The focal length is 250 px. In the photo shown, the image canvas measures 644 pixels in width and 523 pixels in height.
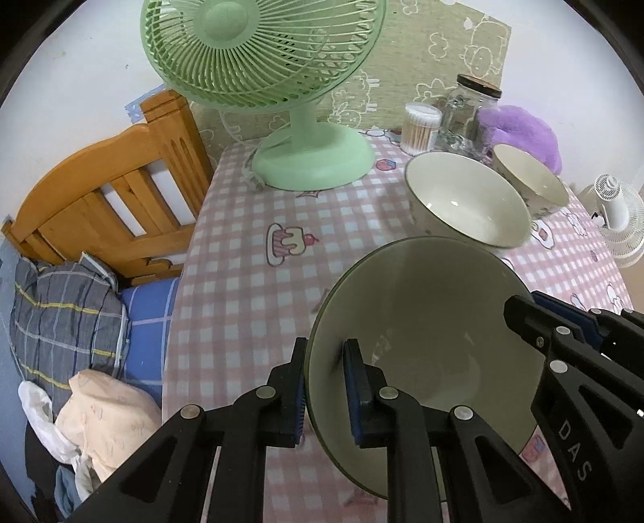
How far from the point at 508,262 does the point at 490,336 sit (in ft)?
0.526

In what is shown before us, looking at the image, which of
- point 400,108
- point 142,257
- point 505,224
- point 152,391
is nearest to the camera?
point 505,224

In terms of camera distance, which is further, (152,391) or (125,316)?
(125,316)

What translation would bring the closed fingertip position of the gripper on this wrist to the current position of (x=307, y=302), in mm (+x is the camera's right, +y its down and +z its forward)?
(-14, -17, 76)

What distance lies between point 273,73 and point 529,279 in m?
0.317

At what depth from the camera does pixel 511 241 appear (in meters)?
0.169

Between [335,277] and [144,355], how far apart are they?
0.549 m

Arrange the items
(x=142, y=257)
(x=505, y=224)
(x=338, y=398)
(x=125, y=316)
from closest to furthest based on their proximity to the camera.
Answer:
(x=338, y=398) → (x=505, y=224) → (x=125, y=316) → (x=142, y=257)

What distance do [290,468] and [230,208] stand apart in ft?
0.896

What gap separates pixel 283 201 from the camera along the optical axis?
27.3 centimetres

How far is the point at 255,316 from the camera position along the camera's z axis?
0.660 ft

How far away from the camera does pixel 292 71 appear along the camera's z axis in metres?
0.135

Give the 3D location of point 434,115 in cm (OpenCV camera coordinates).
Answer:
(15.2, -23.0, 26.1)

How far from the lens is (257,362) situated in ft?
0.595

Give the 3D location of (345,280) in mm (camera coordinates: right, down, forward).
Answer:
(9, 0, 107)

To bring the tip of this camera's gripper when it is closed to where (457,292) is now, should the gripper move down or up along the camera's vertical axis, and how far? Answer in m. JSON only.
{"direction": "up", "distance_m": 0.029}

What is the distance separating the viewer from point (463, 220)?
0.224 meters

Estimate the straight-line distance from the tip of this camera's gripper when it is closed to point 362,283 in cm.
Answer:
4.2

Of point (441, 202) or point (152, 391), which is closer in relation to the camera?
point (441, 202)

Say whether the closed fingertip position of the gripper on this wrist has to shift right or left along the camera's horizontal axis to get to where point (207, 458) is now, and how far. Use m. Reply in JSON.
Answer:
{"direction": "left", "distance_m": 0.036}

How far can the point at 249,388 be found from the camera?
0.559 feet

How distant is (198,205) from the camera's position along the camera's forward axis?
0.435m

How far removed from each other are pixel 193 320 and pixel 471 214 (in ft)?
0.974

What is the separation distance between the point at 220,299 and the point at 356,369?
16.3 centimetres

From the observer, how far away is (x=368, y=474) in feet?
0.236

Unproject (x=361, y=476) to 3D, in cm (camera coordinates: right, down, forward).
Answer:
(1.3, 7.2, 6.9)

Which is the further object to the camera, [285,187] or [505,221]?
[285,187]
